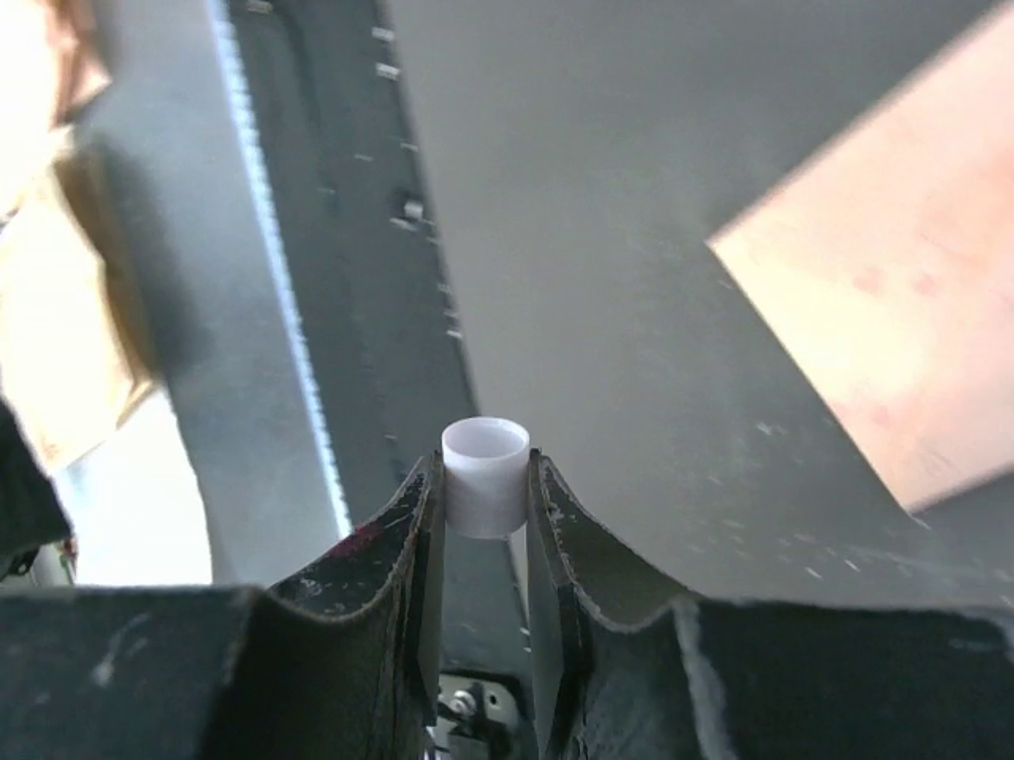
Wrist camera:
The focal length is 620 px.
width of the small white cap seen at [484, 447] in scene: 1.8 centimeters.
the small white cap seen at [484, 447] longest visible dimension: 2.8 centimeters.
